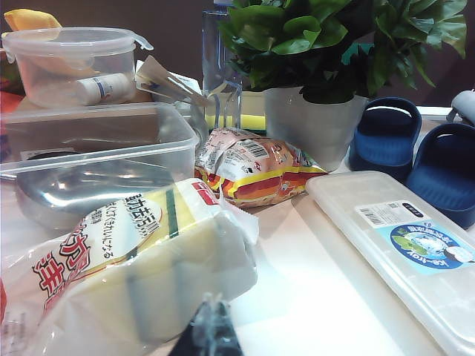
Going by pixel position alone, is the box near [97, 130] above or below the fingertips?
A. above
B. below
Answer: A. above
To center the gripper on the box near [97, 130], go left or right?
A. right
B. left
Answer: B. left
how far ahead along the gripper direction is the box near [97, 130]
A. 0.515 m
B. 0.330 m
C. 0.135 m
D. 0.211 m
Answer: B. 0.330 m
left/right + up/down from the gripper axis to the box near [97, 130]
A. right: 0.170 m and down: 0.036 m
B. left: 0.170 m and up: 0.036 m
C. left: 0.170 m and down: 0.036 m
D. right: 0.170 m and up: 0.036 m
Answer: C. left: 0.170 m and down: 0.036 m
